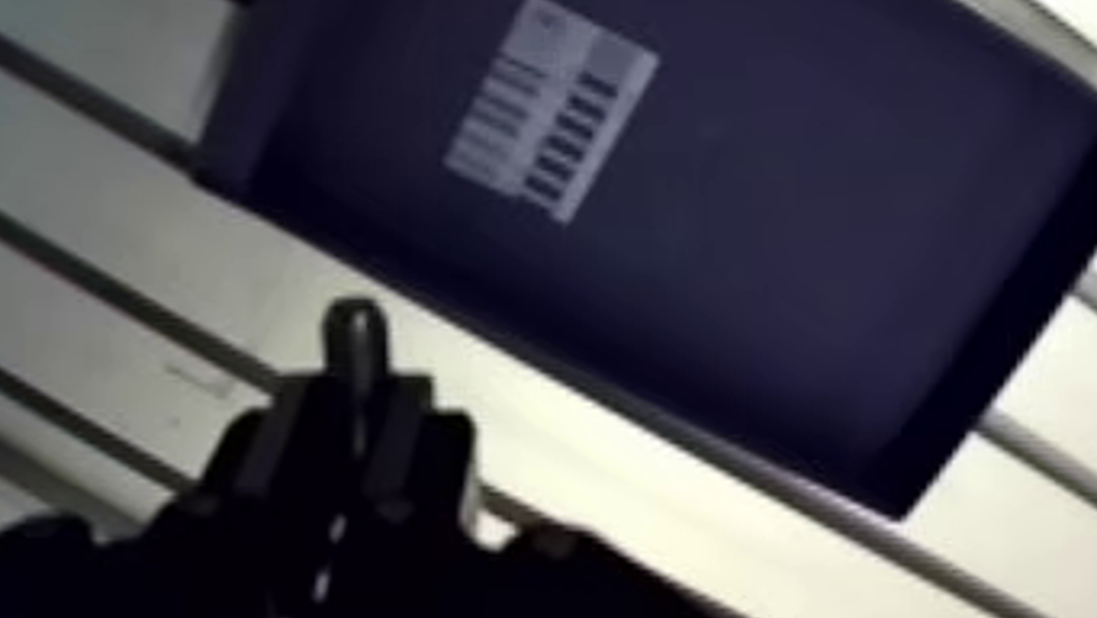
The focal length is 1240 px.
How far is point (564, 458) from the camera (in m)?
0.36
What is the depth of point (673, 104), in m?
0.30
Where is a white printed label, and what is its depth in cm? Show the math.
Location: (564, 78)
Opposite edges: (506, 195), (595, 24)
Span in pixels = √((595 − 506)² + (195 − 24)²) = 193 px
Actual span ≈ 4.9 cm
Depth = focal length × actual span / span in pixels = 1240 × 4.9 / 193 = 31.5 cm
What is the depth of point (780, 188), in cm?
31.3
